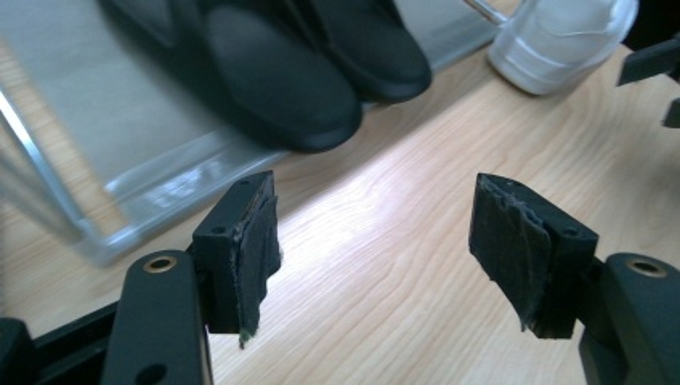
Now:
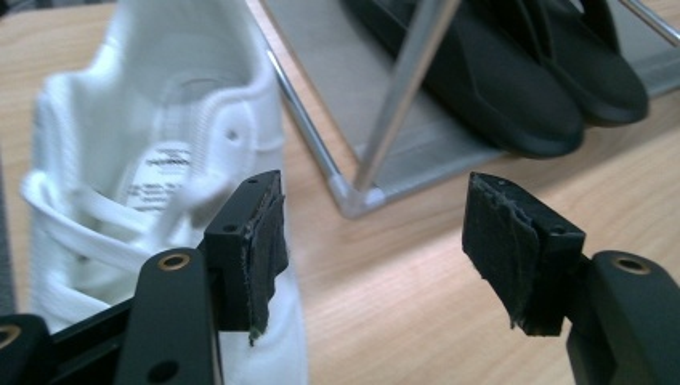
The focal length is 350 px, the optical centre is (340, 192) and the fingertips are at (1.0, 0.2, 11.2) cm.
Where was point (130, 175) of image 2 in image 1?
out of view
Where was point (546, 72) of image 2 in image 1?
[323, 59]
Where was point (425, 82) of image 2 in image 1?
[193, 91]
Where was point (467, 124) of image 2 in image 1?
[242, 129]
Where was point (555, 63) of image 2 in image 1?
[333, 47]
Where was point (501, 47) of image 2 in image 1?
[273, 39]
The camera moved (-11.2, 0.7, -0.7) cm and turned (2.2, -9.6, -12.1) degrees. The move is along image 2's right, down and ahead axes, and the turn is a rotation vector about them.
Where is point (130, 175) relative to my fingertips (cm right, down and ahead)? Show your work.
Same point in image 1: out of view, so can't triangulate
Estimated depth ~ 15.1 cm
Right of the camera = (x - centre x) * depth / focal length = (130 - 340) * 15.1 / 350 = -9.1 cm
Down from the camera = (y - centre y) * depth / focal length = (175 - 192) * 15.1 / 350 = -0.7 cm
From the fingertips = (right, down, depth) - fingertips = (-9.1, -0.7, 15.1) - (1.0, 0.2, 11.2) = (-10.1, -0.9, 3.9) cm
Between the fingers? no
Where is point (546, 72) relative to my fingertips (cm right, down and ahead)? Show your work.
Same point in image 1: (323, 59)
Lens distortion: small
Without the rotation = (323, 59) rotated by (-2.2, 9.6, 12.1) degrees = (408, 78)
Shift in x = 408 - 546 = -138 px
Pixels from centre = 408 - 340 = 68 px
Depth = (focal length * move right - pixels from centre * move ahead) / shift = (350 * (-11.2) - 68 * (-0.7)) / (-138) = (-3920 - (-47.6)) / (-138) = -3872.4 / (-138) = 28.1 cm
Right of the camera ~ 16.8 cm
Down from the camera ~ -9.7 cm
From the fingertips = (right, down, depth) - fingertips = (16.8, -9.7, 28.1) - (1.0, 0.2, 11.2) = (15.8, -9.9, 16.9) cm
Between the fingers? no
